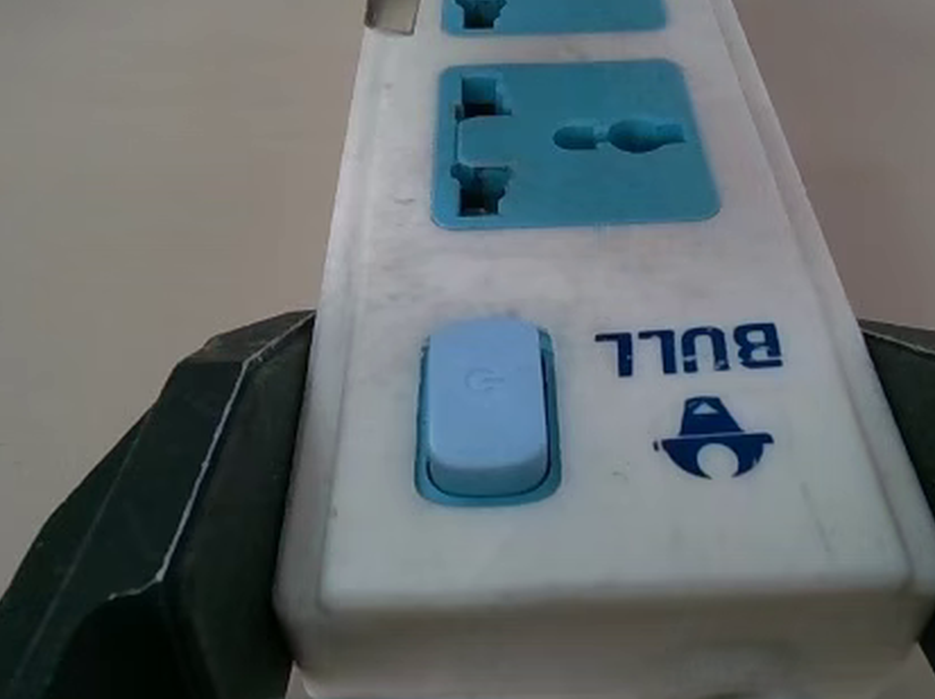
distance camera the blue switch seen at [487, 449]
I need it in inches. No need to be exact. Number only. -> 3
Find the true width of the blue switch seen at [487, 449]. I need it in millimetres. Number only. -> 11
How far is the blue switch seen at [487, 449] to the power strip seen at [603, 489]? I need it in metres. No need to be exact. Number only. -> 0.01
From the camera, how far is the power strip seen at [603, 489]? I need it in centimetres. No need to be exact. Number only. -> 7
